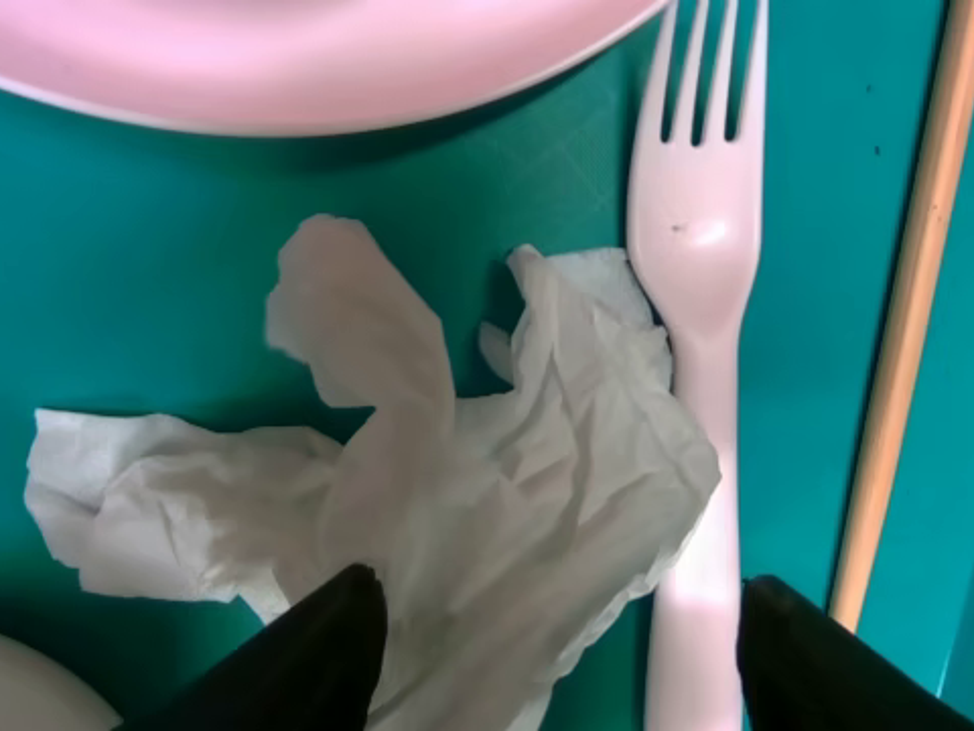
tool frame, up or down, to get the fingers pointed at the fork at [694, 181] up
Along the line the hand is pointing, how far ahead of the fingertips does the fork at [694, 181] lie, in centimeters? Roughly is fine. 5
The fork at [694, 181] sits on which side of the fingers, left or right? right
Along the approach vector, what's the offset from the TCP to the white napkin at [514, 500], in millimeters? 9
